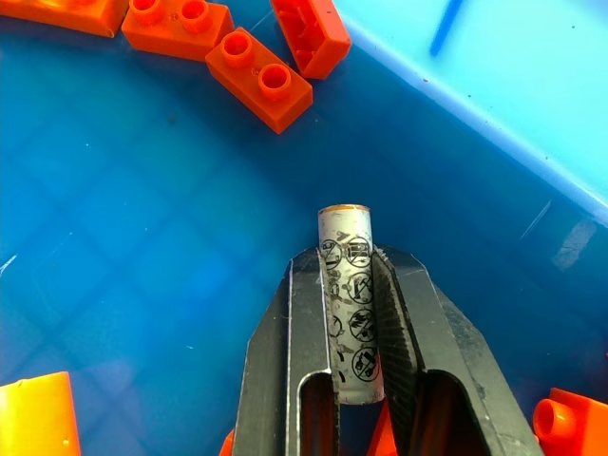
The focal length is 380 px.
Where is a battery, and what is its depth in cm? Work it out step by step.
Position in the image: (349, 300)
Edges: (342, 204), (357, 404)
Span in the image = sqrt((357 - 342)^2 + (404 - 204)^2) = 201 px
Real span: about 4.6 cm
Depth = focal length * real span / span in the image = 380 * 4.6 / 201 = 8.7 cm
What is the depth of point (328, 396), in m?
0.061
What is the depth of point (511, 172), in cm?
10.5
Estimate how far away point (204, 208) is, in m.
0.105
